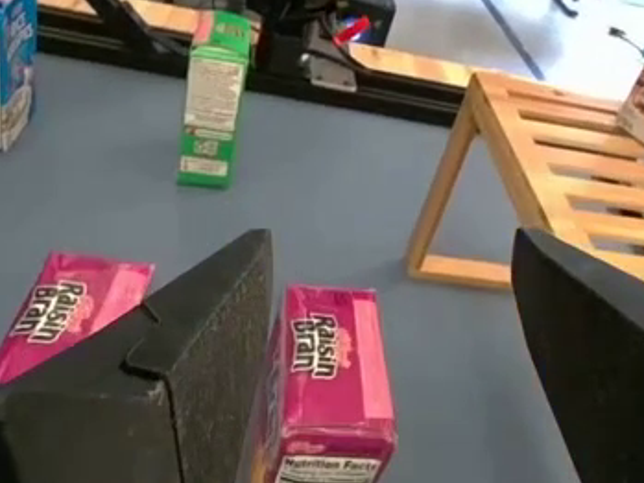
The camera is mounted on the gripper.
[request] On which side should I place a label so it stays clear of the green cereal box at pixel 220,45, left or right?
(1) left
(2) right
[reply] 2
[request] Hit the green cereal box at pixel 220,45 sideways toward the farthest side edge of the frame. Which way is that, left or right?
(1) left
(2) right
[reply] 2
